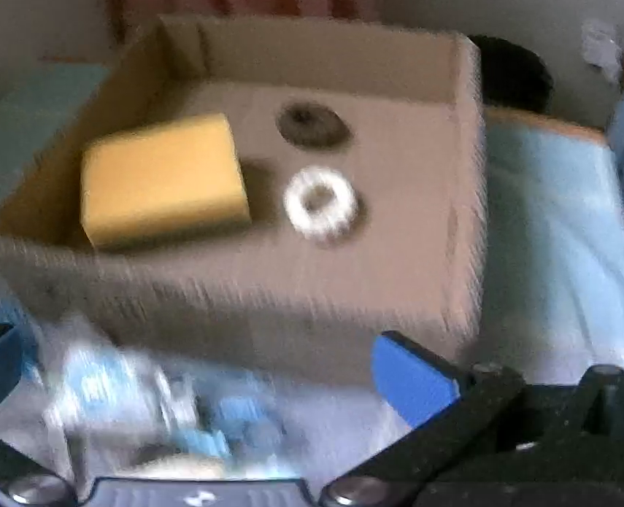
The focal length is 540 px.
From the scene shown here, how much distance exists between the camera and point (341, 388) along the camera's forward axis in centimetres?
28.6

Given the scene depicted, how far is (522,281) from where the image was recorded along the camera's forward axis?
1.082 feet

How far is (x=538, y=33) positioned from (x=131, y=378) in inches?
44.26

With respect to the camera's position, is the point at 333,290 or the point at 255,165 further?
the point at 255,165

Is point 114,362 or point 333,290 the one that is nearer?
point 114,362

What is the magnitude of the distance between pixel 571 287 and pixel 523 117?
170 mm

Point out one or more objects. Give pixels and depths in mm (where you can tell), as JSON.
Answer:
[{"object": "blue tasselled sachet", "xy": [117, 392], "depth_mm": 242}, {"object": "white ring", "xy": [322, 204]}, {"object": "dark ring", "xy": [310, 124]}, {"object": "cardboard box", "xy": [460, 159]}, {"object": "yellow sponge", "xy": [164, 182], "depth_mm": 315}]

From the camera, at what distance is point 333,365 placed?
0.264 metres

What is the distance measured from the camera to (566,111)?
1172 mm

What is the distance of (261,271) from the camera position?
318mm

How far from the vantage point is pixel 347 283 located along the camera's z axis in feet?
1.024

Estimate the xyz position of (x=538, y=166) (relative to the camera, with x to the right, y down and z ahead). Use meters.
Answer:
(0.178, -0.062, 0.392)

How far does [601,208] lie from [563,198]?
0.034 meters

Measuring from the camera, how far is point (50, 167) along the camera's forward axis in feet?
0.996

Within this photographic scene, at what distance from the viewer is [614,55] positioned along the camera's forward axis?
3.264 ft

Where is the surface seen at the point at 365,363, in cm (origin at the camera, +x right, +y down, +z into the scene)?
(2.7, 5.3, 25.7)

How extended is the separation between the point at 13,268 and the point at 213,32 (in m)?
0.251

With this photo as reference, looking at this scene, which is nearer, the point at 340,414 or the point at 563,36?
the point at 340,414
